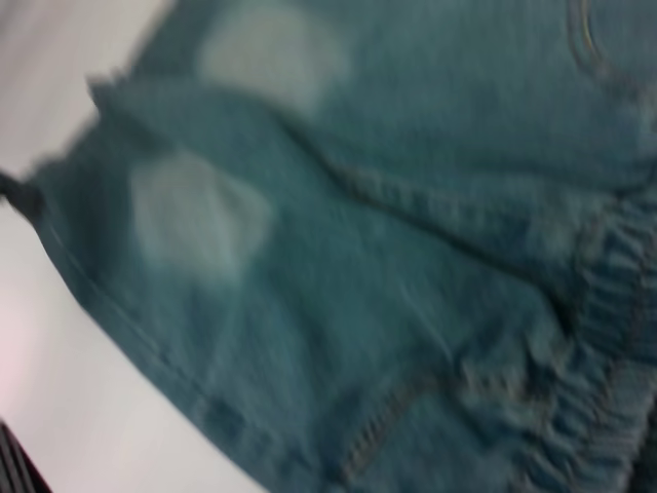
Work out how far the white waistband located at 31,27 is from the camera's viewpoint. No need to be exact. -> No white waistband in this image
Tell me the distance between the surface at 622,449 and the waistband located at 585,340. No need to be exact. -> 5 cm
